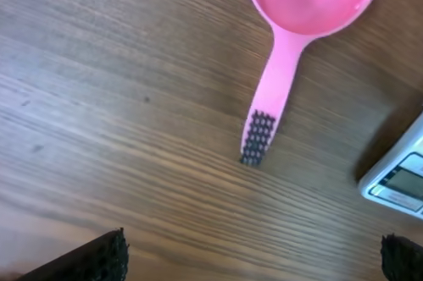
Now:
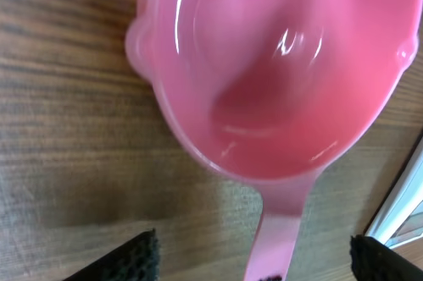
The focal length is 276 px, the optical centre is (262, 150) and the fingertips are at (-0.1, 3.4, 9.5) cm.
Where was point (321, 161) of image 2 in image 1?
[317, 29]
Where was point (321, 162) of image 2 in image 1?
[316, 30]
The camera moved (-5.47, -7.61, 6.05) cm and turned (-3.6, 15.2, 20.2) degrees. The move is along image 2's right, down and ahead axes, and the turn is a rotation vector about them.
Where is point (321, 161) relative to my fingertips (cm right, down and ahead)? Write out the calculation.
Same point in image 1: (317, 29)
Lens distortion: small
With the camera's turn undone = (317, 29) rotated by (3.6, -15.2, -20.2) degrees = (195, 8)
Parallax in y = 8 - 161 = -153 px
Pixels from centre = 8 - 150 = -142 px
Depth = (focal length · move down - pixels from centre · move ahead) / parallax = (276 · (-7.61) - (-142) · 6.05) / (-153) = (-2100.36 - (-859.1)) / (-153) = -1241.26 / (-153) = 8.1 cm
Right of the camera = (x - centre x) · depth / focal length = (321 - 262) · 8.1 / 276 = 1.7 cm
Down from the camera = (y - centre y) · depth / focal length = (161 - 150) · 8.1 / 276 = 0.3 cm
Offset = (right, down, depth) - fingertips = (1.7, 0.3, 8.1) - (-0.1, 3.4, 9.5) = (1.8, -3.1, -1.4) cm
Would closing now pinch that exact spot? no
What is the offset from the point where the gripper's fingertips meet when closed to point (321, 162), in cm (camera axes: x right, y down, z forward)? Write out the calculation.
Same point in image 1: (316, 30)
Lens distortion: small
With the camera's turn undone = (316, 30) rotated by (3.6, -15.2, -20.2) degrees = (195, 10)
Parallax in y = 10 - 162 = -152 px
Pixels from centre = 10 - 150 = -140 px
Depth = (focal length · move down - pixels from centre · move ahead) / parallax = (276 · (-7.61) - (-140) · 6.05) / (-152) = (-2100.36 - (-847)) / (-152) = -1253.36 / (-152) = 8.2 cm
Right of the camera = (x - centre x) · depth / focal length = (321 - 262) · 8.2 / 276 = 1.8 cm
Down from the camera = (y - centre y) · depth / focal length = (162 - 150) · 8.2 / 276 = 0.4 cm
Offset = (right, down, depth) - fingertips = (1.8, 0.4, 8.2) - (-0.1, 3.4, 9.5) = (1.9, -3.0, -1.3) cm
Would closing now pinch that exact spot? no
